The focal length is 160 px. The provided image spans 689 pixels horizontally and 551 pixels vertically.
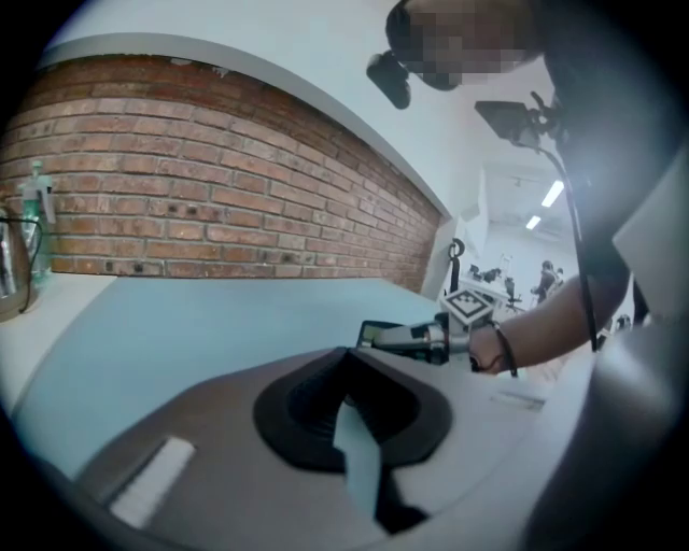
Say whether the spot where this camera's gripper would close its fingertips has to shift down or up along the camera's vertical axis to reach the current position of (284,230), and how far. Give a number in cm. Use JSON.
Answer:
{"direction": "up", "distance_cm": 19.8}

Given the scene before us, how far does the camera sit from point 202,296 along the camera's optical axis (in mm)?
350

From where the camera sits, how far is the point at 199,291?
0.36 metres

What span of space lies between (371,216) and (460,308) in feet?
2.35

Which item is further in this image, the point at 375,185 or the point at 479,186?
the point at 479,186

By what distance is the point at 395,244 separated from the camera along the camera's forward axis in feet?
3.51

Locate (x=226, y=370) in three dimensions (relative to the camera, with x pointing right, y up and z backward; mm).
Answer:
(-185, -157, -200)

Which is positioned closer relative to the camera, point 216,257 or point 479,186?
point 216,257

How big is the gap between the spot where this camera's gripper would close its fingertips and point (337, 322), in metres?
0.34

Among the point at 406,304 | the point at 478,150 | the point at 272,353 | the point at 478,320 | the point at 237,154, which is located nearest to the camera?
the point at 478,320

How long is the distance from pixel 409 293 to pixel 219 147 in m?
0.99

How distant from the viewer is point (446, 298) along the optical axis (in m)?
0.23

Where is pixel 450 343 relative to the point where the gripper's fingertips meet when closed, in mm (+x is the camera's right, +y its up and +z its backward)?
(134, -45, -77)

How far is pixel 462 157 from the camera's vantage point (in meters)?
1.24

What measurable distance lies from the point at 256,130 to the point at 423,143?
861 mm

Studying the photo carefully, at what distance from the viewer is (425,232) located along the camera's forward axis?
1.36 metres

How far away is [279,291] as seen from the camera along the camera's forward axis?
20.21 inches

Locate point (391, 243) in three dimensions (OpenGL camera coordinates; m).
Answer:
(0.304, 0.176, -1.032)

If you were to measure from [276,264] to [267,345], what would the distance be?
35.7 centimetres

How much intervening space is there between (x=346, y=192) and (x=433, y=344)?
67.2 cm

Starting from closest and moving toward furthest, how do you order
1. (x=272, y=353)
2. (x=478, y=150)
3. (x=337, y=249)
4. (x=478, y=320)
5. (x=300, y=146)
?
(x=478, y=320)
(x=272, y=353)
(x=300, y=146)
(x=337, y=249)
(x=478, y=150)

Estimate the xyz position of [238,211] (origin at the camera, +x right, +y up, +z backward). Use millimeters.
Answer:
(-331, 185, -442)

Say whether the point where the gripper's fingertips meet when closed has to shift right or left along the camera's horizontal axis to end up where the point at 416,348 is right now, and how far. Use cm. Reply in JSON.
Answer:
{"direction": "right", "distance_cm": 10.0}

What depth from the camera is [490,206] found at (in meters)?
3.55

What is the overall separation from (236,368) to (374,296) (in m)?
0.56

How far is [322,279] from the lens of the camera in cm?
72.8
